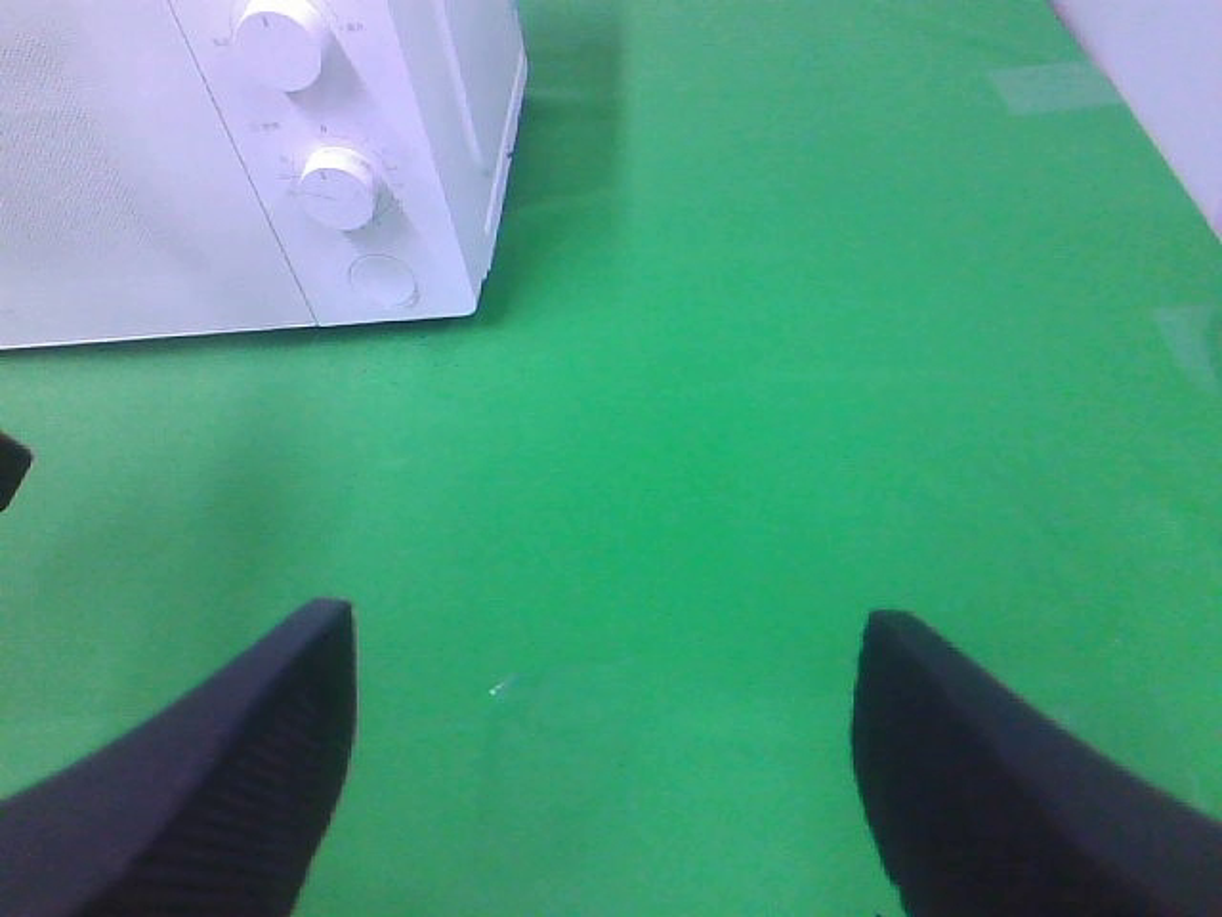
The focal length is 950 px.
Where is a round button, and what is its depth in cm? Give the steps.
Pixel: (337, 186)
Endpoints: (338, 148), (338, 230)
Apparent span = 230 - 148 = 82 px
Actual span ~ 3.9 cm
Distance from the camera = focal length * actual span / apparent span = 950 * 3.9 / 82 = 45.2 cm
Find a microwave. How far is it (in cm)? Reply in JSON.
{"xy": [226, 163], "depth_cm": 46.0}
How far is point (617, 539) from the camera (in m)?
0.436
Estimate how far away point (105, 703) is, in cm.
41.1
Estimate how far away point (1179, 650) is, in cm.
37.3
